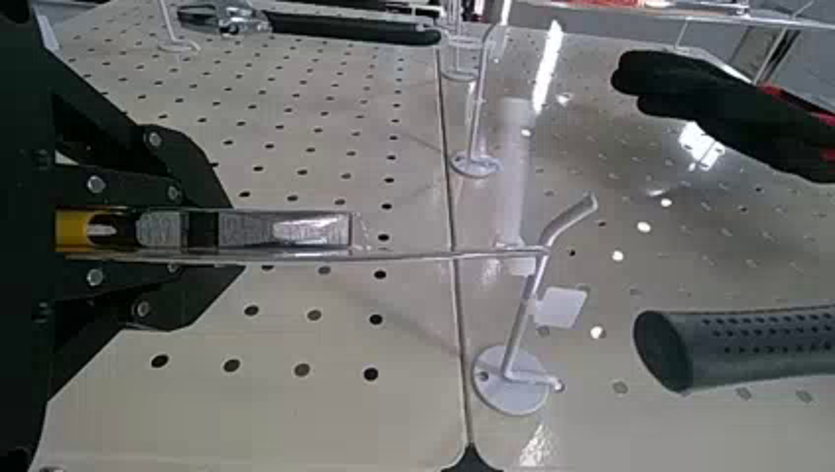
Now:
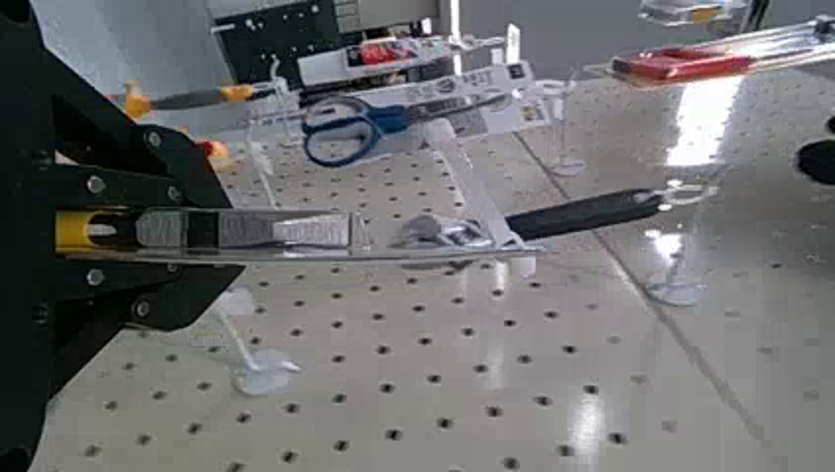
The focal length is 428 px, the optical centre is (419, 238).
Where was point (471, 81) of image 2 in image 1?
out of view
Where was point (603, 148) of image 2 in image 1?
[504, 71]
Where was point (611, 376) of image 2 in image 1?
[365, 199]
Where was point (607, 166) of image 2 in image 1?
[496, 82]
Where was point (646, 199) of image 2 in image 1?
[422, 29]
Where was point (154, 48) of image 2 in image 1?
out of view
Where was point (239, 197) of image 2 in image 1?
[151, 24]
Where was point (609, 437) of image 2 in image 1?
hidden
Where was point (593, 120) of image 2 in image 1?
[514, 53]
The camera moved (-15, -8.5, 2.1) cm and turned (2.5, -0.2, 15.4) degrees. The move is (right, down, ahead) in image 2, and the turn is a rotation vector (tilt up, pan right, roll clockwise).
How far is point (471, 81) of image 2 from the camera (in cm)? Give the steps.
Same point in image 1: out of view, so can't triangulate
Depth ≈ 37.3 cm
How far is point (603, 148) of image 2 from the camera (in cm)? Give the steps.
Same point in image 1: (504, 71)
Lens distortion: small
Without the rotation = (504, 71) rotated by (-2.5, 0.2, -15.4) degrees = (460, 76)
Disparity in x = 460 - 603 = -143 px
Pixels from centre = 460 - 419 = 41 px
Depth = (focal length × move right - pixels from centre × move ahead) / disparity = (428 × (-15) - 41 × 2.1) / (-143) = (-6420 - 86.1) / (-143) = -6506.1 / (-143) = 45.5 cm
